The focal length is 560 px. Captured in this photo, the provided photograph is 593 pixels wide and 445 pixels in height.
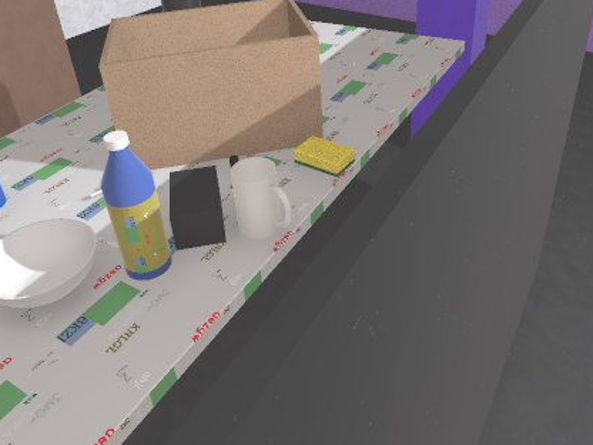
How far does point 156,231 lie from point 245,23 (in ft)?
1.909

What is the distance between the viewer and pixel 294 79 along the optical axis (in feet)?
3.224

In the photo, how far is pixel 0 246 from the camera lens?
2.675 ft

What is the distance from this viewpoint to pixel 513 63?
0.541 metres

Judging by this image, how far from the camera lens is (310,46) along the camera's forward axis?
95.0 cm

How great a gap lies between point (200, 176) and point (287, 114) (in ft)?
0.744

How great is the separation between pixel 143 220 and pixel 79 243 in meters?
0.159

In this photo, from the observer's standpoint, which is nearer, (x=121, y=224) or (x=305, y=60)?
(x=121, y=224)

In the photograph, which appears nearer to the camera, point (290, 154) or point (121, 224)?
point (121, 224)

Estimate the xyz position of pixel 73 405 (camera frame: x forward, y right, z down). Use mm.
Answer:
(663, -256, 207)

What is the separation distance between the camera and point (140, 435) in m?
1.409

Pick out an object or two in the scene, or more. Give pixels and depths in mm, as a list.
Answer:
- box [196, 208]: 830 mm
- bowl [37, 263]: 843 mm

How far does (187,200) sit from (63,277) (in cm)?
21.0

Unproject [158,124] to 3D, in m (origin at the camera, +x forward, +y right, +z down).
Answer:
(0.984, -0.250, -0.177)

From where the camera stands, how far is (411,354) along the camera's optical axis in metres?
0.475

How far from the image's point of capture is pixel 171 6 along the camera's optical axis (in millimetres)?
1164

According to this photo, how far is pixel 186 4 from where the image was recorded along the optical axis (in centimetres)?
116.4
